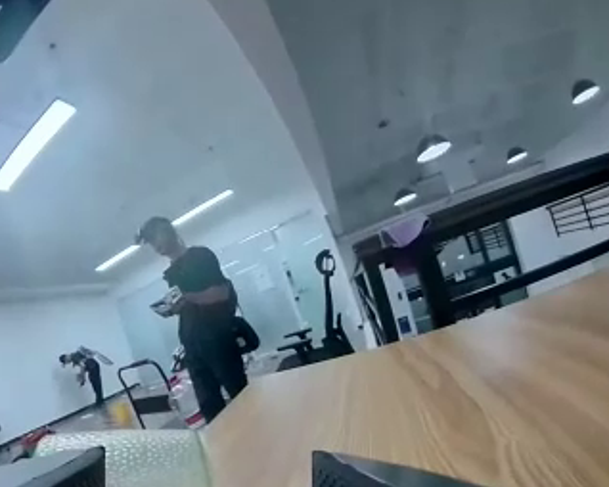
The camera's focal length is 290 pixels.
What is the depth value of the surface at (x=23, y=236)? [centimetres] 316.4 cm
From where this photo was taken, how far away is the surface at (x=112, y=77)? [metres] 2.377 m
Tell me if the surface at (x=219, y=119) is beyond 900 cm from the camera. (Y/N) N
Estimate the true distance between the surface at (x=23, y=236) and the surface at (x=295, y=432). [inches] 201.5 in
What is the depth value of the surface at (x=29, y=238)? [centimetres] 326.9 cm
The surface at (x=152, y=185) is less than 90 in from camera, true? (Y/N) N
